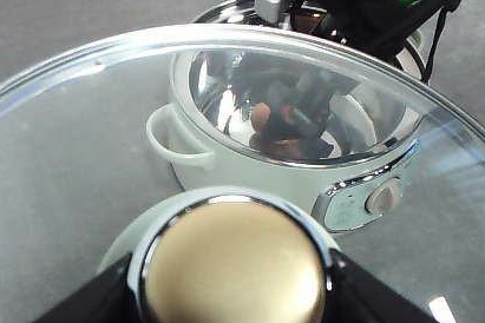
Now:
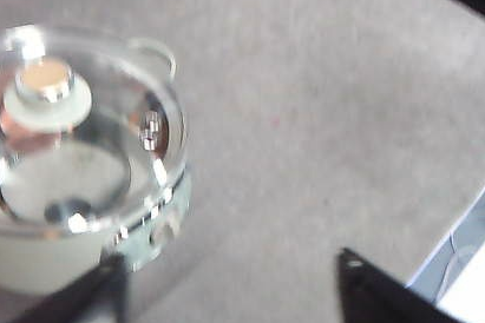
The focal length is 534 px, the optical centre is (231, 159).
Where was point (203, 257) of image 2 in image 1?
[411, 252]
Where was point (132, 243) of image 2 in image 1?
[348, 199]
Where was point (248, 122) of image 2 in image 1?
hidden
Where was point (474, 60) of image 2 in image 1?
out of view
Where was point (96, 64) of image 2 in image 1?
hidden
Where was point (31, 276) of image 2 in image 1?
hidden
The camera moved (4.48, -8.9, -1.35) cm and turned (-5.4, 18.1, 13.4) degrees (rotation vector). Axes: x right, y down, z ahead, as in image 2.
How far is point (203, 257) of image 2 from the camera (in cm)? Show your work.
Match in image 1: (411, 252)
Lens distortion: small
Without the rotation = (411, 252) rotated by (5.4, -18.1, -13.4) degrees = (246, 175)
Parallax in y = 175 - 257 = -82 px
Pixels from centre = 175 - 159 = 16 px
Depth = (focal length × move down - pixels from centre × move ahead) / parallax = (534 × (-8.9) - 16 × (-1.35)) / (-82) = (-4752.6 - (-21.6)) / (-82) = -4731 / (-82) = 57.7 cm
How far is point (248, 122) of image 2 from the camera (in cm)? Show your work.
Match in image 1: hidden, so can't triangulate
Estimated depth ≈ 69.8 cm
